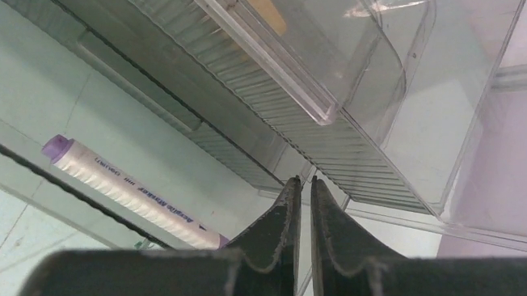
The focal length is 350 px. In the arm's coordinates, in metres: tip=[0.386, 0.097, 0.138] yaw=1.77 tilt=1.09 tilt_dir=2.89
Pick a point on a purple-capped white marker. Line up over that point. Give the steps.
Purple-capped white marker: pixel (73, 158)
Where the gripper would land: (189, 174)
Error right in the image ~ -0.077 m
Error up in the image ~ 0.012 m
Image right, in the arm's axes = (cos(yaw), sin(yaw)) = (cos(1.77), sin(1.77)) = (-0.198, 0.980)
Image up, in the arm's axes = (-sin(yaw), cos(yaw)) = (-0.980, -0.198)
Move = error right * image right + error up * image up = -0.077 * (-0.198, 0.980) + 0.012 * (-0.980, -0.198) = (0.003, -0.078) m
Target = tip + move = (0.386, 0.097) + (0.003, -0.078) = (0.389, 0.019) m
Distance to move = sqrt(0.003**2 + (-0.078)**2) = 0.078 m
Lined up already (within 0.02 m)? 0.078 >= 0.02, so no
